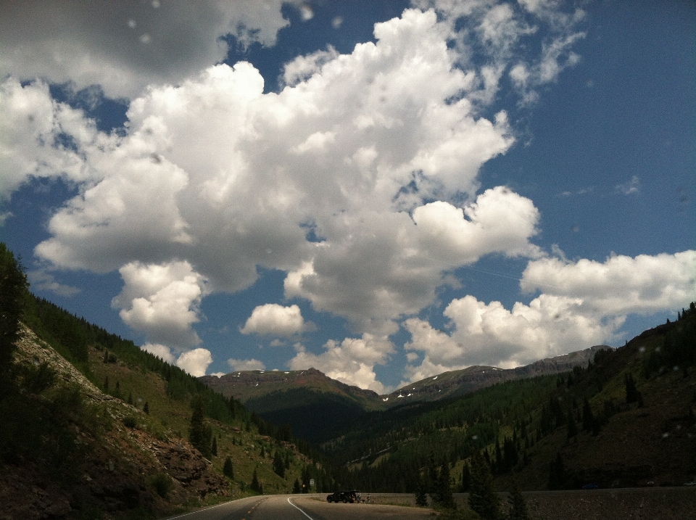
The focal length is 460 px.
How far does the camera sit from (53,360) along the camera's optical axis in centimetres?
4053

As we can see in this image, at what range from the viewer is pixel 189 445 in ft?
183

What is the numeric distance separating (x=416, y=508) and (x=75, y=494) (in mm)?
29101

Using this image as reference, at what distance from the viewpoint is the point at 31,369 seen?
29.3 metres

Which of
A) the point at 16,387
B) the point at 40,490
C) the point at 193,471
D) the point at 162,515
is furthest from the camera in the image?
the point at 193,471

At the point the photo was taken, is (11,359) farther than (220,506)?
No

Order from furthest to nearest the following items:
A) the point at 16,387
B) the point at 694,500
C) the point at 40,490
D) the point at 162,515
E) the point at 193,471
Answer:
1. the point at 193,471
2. the point at 694,500
3. the point at 162,515
4. the point at 16,387
5. the point at 40,490

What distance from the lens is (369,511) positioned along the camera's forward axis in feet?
117

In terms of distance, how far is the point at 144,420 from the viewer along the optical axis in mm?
48781

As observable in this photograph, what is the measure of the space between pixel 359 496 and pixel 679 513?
40.9 meters

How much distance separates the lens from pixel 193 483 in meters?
46.7

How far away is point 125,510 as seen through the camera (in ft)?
85.5

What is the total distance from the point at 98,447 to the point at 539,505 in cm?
4403

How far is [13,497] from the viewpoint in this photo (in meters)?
18.1

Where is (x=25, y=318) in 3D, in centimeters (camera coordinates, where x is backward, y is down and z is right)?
(-4562, 578, -3217)

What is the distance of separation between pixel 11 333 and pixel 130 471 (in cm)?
1294

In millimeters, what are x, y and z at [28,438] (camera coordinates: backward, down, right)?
(-21750, 8469, -15165)

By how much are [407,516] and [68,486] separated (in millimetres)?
19296

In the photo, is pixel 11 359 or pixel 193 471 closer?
pixel 11 359

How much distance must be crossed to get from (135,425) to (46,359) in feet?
32.7

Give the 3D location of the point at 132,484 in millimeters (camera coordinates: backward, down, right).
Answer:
(-29156, 14260, -13730)

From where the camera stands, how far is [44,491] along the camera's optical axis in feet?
65.6

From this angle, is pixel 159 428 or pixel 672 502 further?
pixel 159 428
